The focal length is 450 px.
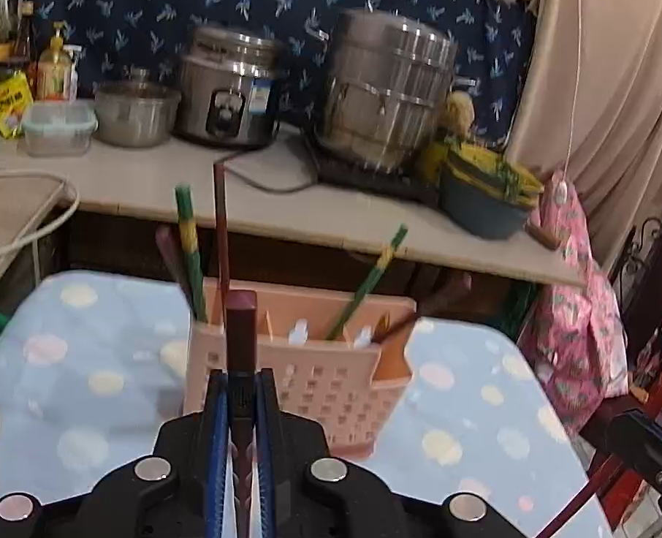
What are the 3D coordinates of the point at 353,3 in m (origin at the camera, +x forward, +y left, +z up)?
(1.037, -0.088, 0.692)

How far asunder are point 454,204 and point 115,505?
940 mm

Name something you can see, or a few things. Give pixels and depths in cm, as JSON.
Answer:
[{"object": "tabletop", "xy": [65, 376], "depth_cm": 37.2}, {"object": "pink basket", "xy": [313, 390], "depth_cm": 33.1}, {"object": "dark maroon chopstick", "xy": [240, 346], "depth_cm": 10.7}]

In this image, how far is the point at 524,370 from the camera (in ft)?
1.979

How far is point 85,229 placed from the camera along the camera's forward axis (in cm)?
74.3

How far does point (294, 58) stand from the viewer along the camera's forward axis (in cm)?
110.2

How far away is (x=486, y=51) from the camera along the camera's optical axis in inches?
44.08

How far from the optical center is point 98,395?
370mm

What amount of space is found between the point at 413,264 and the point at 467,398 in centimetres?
45.0

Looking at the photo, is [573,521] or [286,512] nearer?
[286,512]

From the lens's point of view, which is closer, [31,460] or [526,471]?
[31,460]

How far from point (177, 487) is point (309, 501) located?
0.078 feet

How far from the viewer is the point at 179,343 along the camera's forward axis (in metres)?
0.465

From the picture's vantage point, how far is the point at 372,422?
0.380 meters

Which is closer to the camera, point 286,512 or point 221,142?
point 286,512

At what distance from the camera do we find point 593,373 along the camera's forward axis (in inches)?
39.98

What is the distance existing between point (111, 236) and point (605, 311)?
1213mm

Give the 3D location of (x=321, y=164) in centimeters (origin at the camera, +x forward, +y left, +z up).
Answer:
(90.0, 1.5, 21.3)
